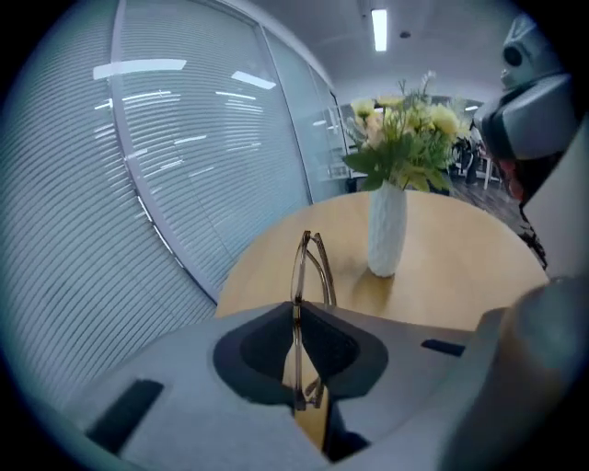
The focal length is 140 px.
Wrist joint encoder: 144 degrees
**Question:** From the camera, how far is the vase at (387, 230)? No need to be exact. Spell it out.
**Answer:** twenty centimetres

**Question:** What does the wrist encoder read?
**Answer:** 144 degrees

**Question:** How far off is the spot at (398, 253) from whoever took this picture? No need to be exact. Spell it out.
**Answer:** twenty-two centimetres

**Question:** How far back from the lens is the spot at (279, 259)? No need to be exact. Spell it out.
**Answer:** forty-one centimetres

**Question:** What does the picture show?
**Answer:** A gripper holds a pair of glasses near a round wooden table with a vase of flowers on it, beside glass panels with blinds.

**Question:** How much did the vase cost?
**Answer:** I can't tell its price from a photo.

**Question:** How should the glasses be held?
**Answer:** Gently, without squeezing or bending them.

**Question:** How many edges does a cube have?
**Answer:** A cube has 12 edges.

